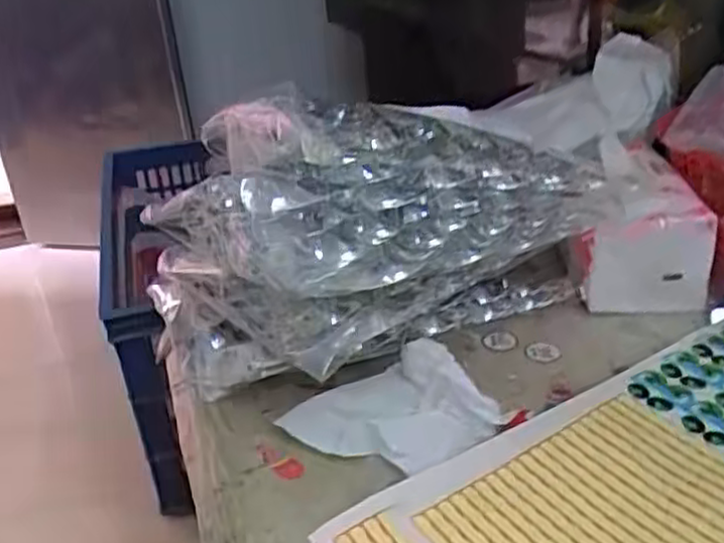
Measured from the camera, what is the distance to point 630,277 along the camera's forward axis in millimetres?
602

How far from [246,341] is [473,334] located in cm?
18.0

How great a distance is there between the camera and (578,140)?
0.839 metres

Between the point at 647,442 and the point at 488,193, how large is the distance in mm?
227

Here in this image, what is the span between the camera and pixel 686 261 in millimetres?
594

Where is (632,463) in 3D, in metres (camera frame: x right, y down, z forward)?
(0.160, 0.114, 0.449)

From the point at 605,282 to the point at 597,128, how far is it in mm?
282

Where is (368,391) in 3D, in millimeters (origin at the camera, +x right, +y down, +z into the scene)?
(5, 85, 536)

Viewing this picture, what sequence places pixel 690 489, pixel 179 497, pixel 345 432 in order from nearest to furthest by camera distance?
pixel 690 489 < pixel 345 432 < pixel 179 497

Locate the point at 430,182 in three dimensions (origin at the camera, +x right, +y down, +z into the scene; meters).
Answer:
(0.051, -0.067, 0.568)

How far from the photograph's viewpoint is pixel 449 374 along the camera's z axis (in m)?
0.502

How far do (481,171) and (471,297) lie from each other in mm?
105

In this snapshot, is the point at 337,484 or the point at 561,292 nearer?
the point at 337,484

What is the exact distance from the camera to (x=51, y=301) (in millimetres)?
2439

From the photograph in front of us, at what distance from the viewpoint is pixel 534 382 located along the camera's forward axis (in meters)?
0.554

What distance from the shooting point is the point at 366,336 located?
54.1cm

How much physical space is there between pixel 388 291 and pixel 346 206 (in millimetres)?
68

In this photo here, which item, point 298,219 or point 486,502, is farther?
point 298,219

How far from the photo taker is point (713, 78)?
59.2 cm

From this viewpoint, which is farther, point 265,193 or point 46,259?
point 46,259

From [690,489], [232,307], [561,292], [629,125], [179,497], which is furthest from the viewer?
[179,497]

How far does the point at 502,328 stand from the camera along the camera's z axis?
61.0 centimetres

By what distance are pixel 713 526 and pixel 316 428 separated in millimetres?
241
